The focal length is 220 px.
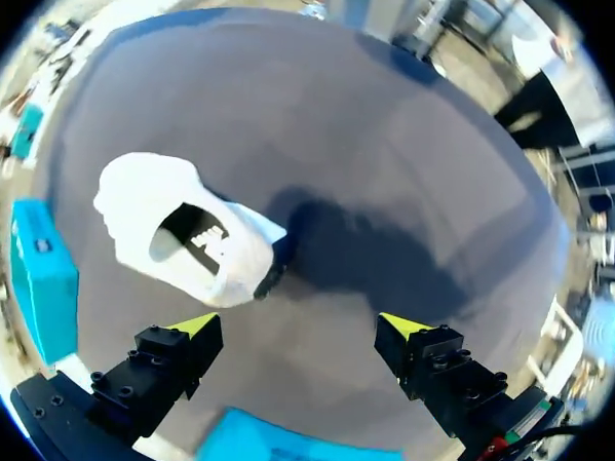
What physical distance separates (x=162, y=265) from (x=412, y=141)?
1.041 ft

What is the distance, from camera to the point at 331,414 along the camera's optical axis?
0.245 meters

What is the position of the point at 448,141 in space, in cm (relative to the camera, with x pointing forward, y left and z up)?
(24.3, -20.1, 12.8)

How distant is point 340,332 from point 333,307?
0.035m

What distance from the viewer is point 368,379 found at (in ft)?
0.804

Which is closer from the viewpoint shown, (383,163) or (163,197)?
(163,197)

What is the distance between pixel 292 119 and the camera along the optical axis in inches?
9.67

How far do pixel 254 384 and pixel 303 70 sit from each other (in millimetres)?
451

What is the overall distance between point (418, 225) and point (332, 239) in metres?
0.111

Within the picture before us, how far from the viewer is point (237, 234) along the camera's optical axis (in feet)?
0.532

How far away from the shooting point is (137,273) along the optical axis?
0.824 feet

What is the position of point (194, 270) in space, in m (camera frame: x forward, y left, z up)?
(0.195, 0.113, -0.040)

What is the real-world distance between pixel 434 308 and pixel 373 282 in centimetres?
10.4

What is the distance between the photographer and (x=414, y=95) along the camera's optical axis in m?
0.243

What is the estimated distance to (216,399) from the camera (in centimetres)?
24.8

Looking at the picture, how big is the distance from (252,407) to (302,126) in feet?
1.345

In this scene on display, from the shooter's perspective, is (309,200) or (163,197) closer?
(163,197)

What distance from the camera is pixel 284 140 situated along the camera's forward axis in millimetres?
246

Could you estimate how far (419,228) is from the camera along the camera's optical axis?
9.63 inches

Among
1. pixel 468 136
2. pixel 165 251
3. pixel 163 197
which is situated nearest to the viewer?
pixel 163 197

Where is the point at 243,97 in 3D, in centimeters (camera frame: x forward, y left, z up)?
(24.6, 8.5, 18.2)

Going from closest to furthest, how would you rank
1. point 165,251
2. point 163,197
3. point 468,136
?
point 163,197 → point 165,251 → point 468,136

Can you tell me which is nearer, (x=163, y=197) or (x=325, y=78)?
(x=163, y=197)
